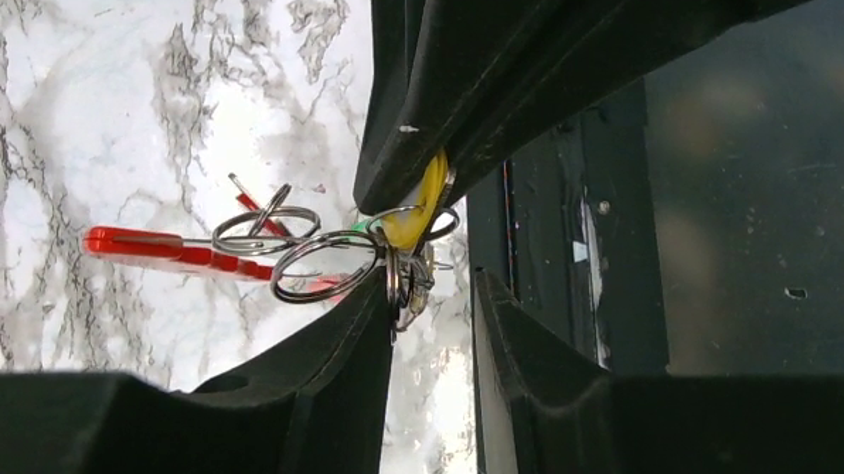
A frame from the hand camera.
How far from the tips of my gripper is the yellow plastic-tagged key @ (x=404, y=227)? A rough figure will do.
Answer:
The gap between the jaw tips and the yellow plastic-tagged key @ (x=404, y=227) is about 4 cm.
